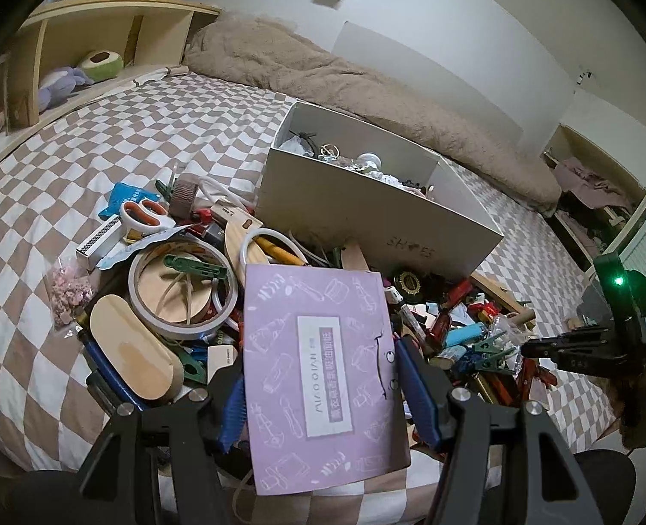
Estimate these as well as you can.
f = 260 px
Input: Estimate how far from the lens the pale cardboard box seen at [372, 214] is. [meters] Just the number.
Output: 0.267
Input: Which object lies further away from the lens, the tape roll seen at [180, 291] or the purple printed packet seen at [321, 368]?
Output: tape roll
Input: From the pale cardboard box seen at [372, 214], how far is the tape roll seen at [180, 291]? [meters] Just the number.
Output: 0.196
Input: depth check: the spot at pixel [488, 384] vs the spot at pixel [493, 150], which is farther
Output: spot at pixel [493, 150]
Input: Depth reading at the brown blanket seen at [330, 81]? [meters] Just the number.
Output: 0.833
